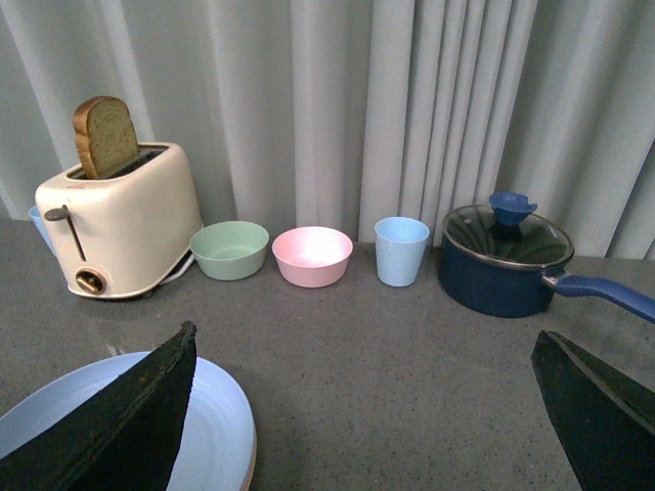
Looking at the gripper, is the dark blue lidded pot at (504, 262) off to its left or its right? The answer is right.
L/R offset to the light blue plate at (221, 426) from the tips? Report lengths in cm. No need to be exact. That's 10 centimeters left.
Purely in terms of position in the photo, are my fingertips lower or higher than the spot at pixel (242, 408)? The fingertips are higher in the photo.
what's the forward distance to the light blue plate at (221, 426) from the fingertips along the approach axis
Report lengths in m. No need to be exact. The light blue plate at (221, 426) is 0.16 meters ahead.
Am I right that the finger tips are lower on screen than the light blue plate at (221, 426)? No.
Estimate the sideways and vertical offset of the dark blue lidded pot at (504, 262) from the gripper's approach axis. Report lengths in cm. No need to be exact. The alignment correction needed for the dark blue lidded pot at (504, 262) in the gripper's frame is 20 centimeters right and 18 centimeters down.
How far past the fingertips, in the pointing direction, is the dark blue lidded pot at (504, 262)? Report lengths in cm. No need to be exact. 34 centimeters or so.
